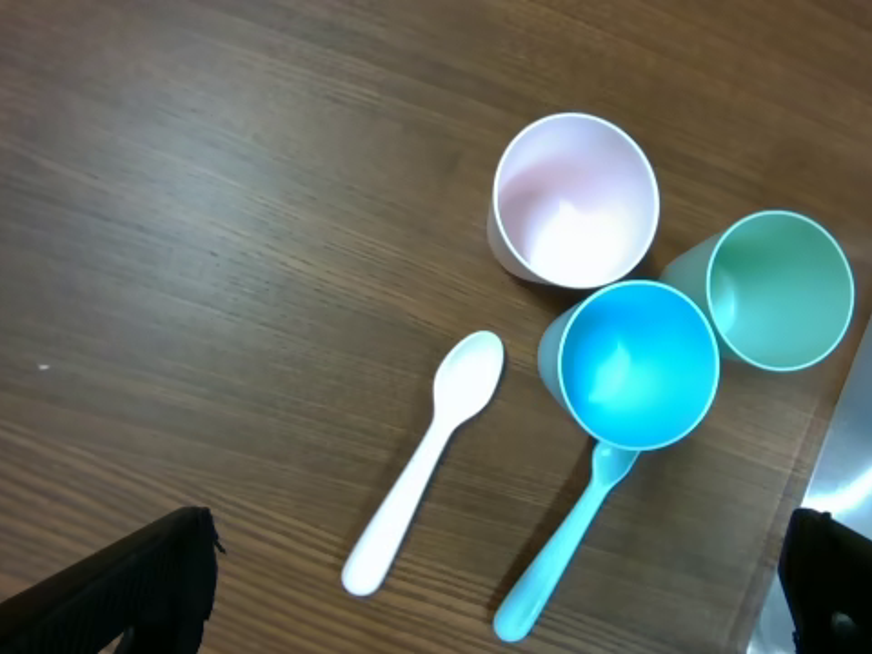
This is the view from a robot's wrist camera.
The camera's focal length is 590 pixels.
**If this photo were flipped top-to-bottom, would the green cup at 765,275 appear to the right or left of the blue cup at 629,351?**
right

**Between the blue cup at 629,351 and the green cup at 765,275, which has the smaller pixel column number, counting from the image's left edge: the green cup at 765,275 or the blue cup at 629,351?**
the blue cup

